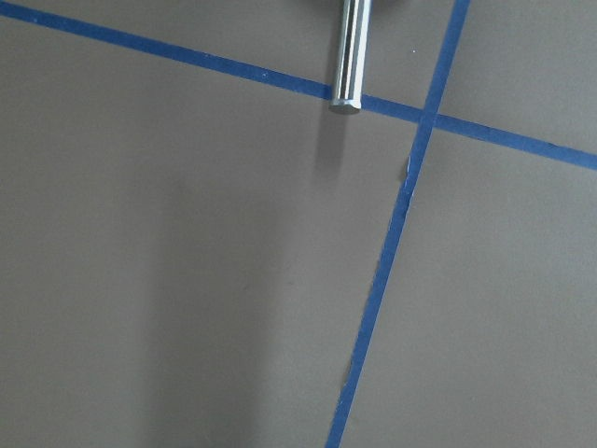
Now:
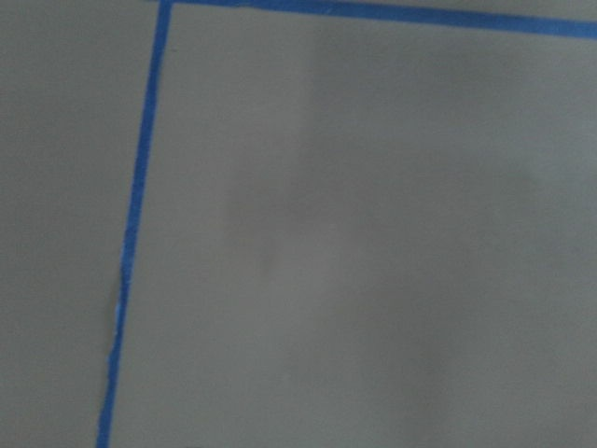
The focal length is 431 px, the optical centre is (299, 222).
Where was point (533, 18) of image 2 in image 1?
[196, 53]
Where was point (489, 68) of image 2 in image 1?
[158, 92]
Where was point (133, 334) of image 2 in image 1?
out of view
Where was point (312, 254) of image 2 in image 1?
[6, 236]
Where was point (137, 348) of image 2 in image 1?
out of view
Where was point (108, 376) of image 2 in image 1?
out of view
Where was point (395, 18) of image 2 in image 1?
[85, 36]
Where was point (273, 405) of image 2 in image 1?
out of view
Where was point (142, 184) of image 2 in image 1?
out of view
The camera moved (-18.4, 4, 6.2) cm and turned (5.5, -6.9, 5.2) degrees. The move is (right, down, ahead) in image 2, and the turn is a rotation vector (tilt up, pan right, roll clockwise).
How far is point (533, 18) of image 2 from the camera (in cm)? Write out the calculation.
Same point in image 1: (196, 53)
Lens distortion: small
With the camera's turn undone = (196, 53) rotated by (-5.5, 6.9, -5.2) degrees = (240, 109)
Disparity in x = 240 - 533 = -293 px
Pixels from centre = 240 - 299 = -59 px
Depth = (focal length * move right - pixels from centre * move ahead) / disparity = (431 * (-18.4) - (-59) * 6.2) / (-293) = (-7930.4 - (-365.8)) / (-293) = -7564.6 / (-293) = 25.8 cm
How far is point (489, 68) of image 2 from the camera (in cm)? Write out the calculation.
Same point in image 1: (158, 92)
Lens distortion: small
With the camera's turn undone = (158, 92) rotated by (-5.5, 6.9, -5.2) degrees = (207, 150)
Disparity in x = 207 - 489 = -282 px
Pixels from centre = 207 - 299 = -92 px
Depth = (focal length * move right - pixels from centre * move ahead) / disparity = (431 * (-18.4) - (-92) * 6.2) / (-282) = (-7930.4 - (-570.4)) / (-282) = -7360 / (-282) = 26.1 cm
